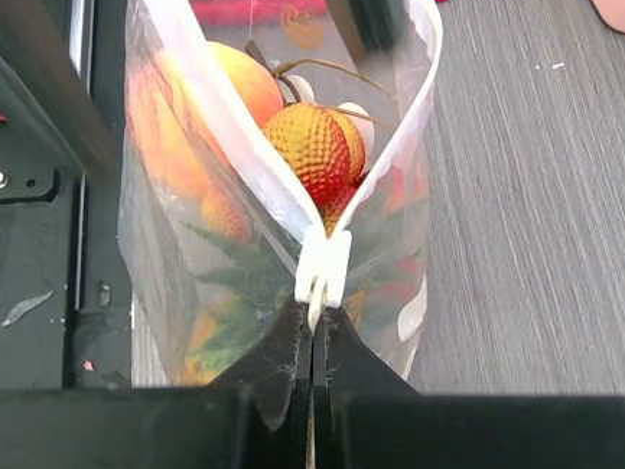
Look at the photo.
Question: Determine whether the point at (104, 290) is located at a distance greater than 30 inches from the camera.
Answer: no

Question: The point at (260, 272) to the point at (619, 335), how far in inches? Reply in plain English.
Answer: Roughly 12.2 inches in a straight line.

Question: For the log: distance between the point at (129, 349) and the point at (514, 31) in inches? Reply in plain English.
Answer: That's roughly 15.2 inches.

Question: Judging from the image, how far is the point at (104, 290) from the point at (351, 179) in inches? Reply in plain English.
Answer: It's about 9.9 inches.

Question: How far into the scene is the point at (260, 272), counting from the camera in inches? Reply in plain English.
Answer: Somewhere near 6.5 inches.

Question: Looking at this photo, what's the depth of the point at (514, 31) in inches? Reply in plain English.
Answer: Depth: 18.1 inches.

